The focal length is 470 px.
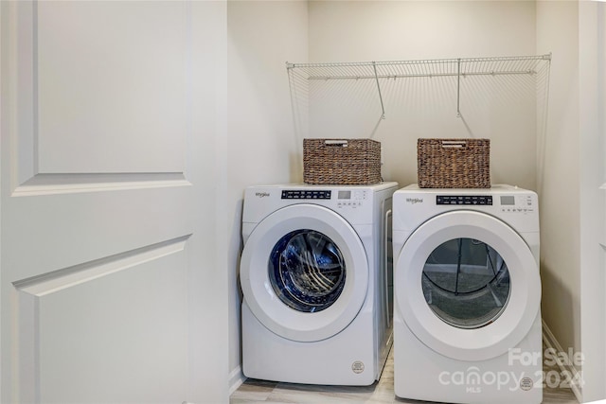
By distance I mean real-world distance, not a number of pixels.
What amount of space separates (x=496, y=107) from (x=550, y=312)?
48.5 inches

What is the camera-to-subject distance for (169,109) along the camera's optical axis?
3.42ft

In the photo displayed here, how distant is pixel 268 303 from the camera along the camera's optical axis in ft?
6.70

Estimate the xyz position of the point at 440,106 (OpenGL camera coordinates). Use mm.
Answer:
(863, 599, -2936)

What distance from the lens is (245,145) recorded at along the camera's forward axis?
2.19 meters

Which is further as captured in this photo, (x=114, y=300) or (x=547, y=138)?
(x=547, y=138)

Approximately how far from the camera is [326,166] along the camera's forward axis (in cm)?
235

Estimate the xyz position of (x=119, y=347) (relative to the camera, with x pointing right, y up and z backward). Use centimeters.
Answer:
(-34, -27, -88)

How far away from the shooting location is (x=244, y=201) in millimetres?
2098

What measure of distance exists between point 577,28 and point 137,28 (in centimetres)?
184

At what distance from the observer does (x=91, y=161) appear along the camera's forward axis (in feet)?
2.66

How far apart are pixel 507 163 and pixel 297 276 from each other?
156 cm

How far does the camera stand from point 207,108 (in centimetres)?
120

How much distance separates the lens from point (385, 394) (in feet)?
6.62

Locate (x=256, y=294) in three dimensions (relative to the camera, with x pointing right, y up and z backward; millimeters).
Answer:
(-203, -402, -2029)

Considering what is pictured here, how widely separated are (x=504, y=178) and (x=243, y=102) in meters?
1.68

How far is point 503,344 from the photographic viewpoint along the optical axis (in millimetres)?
1801

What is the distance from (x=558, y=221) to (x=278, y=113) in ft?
5.11

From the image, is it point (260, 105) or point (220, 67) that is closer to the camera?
point (220, 67)

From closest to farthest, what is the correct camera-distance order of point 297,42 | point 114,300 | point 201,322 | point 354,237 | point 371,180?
point 114,300 < point 201,322 < point 354,237 < point 371,180 < point 297,42

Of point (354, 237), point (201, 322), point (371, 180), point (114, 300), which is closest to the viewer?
point (114, 300)

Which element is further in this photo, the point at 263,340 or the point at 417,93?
the point at 417,93

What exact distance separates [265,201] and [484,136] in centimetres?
158
